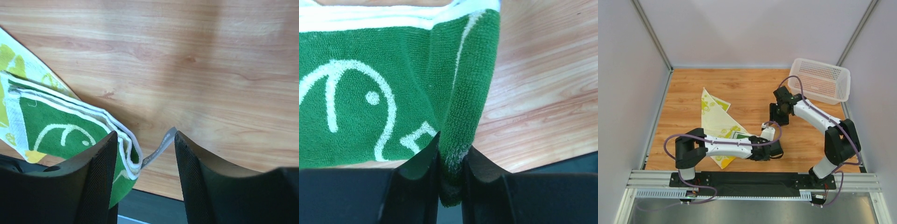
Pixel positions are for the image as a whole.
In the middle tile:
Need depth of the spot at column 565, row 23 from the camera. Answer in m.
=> 0.155 m
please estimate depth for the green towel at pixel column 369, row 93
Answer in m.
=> 0.157 m
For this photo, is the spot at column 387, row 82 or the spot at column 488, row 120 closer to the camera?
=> The spot at column 387, row 82
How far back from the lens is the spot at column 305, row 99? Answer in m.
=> 0.155 m
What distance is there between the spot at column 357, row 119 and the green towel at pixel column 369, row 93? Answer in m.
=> 0.026 m
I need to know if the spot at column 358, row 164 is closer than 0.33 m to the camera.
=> Yes
